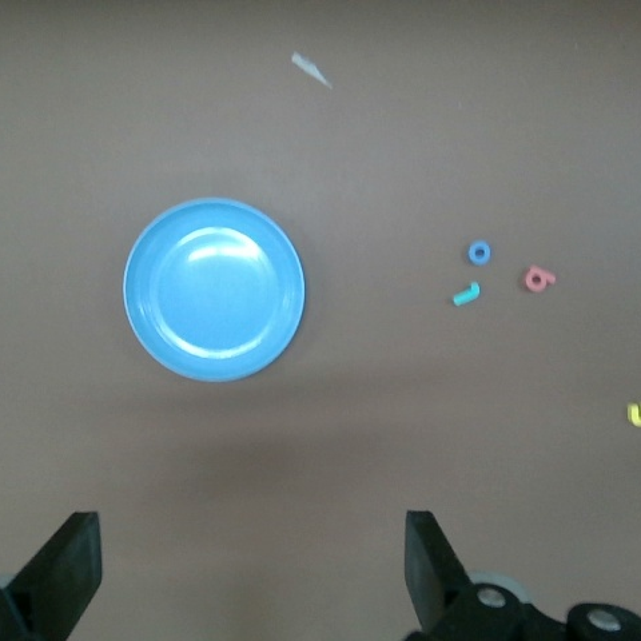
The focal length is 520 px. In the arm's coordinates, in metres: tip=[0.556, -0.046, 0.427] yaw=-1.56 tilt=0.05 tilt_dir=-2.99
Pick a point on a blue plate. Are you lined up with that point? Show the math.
Blue plate: at (212, 281)
Spot straight below the gripper: (275, 330)
Error right in the image ~ -0.069 m
Error up in the image ~ 0.057 m
Image right, in the arm's axes = (cos(yaw), sin(yaw)) = (cos(-1.56), sin(-1.56)) = (0.011, -1.000)
Image up, in the arm's axes = (-sin(yaw), cos(yaw)) = (1.000, 0.011)
Move = error right * image right + error up * image up = -0.069 * (0.011, -1.000) + 0.057 * (1.000, 0.011) = (0.056, 0.070) m
Target = tip + move = (0.556, -0.046) + (0.056, 0.070) = (0.612, 0.024) m
Distance to move = sqrt(0.056**2 + 0.070**2) = 0.090 m
Lined up (within 0.02 m)? 0.090 >= 0.02, so no
